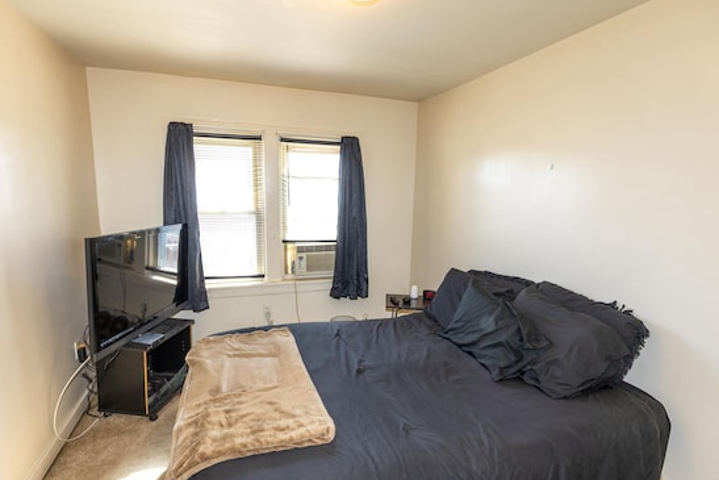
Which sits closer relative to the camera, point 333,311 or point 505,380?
point 505,380

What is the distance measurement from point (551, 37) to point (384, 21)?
1024mm

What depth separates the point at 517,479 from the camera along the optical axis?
1329 mm

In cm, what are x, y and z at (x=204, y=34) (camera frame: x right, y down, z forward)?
(-93, -123, 230)

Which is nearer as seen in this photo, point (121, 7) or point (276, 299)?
point (121, 7)

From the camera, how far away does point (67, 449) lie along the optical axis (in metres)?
2.22

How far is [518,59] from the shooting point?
2.66m

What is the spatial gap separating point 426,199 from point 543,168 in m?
1.44

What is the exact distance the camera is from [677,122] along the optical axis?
1756mm

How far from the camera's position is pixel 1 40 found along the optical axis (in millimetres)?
1856

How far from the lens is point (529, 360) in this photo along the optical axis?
190cm

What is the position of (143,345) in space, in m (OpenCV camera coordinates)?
(-1.43, 0.70, 2.46)

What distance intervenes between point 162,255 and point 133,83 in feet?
4.76

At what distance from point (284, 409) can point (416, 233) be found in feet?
9.16

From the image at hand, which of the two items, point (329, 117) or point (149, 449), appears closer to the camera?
point (149, 449)

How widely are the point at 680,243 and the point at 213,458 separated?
2153 millimetres

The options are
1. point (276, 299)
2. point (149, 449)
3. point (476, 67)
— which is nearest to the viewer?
point (149, 449)

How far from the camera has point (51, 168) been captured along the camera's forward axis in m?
2.32

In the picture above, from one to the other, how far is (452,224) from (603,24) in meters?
1.73

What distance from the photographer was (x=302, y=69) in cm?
293

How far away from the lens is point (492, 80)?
9.55ft

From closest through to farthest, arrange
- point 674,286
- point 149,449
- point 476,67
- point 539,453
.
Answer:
point 539,453 < point 674,286 < point 149,449 < point 476,67

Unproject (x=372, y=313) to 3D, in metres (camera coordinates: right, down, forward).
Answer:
(0.14, 0.80, 4.04)
